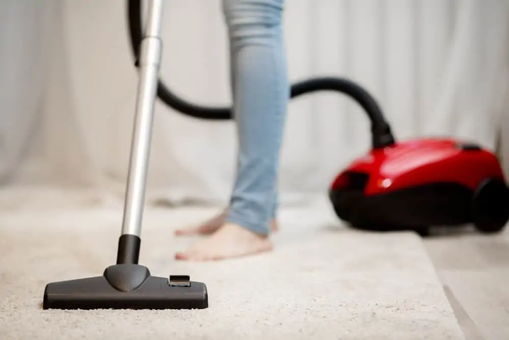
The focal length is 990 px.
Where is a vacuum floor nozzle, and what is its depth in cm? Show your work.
Pixel: (126, 291)
Opposite edges: (44, 291), (206, 290)
Apparent span = √((206 - 44)² + (291 - 290)²) = 162 px
Actual span ≈ 26.5 cm
Depth = focal length × actual span / apparent span = 990 × 26.5 / 162 = 161.9 cm
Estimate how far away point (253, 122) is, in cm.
204.0
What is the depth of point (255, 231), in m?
2.07
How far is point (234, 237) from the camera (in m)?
2.04
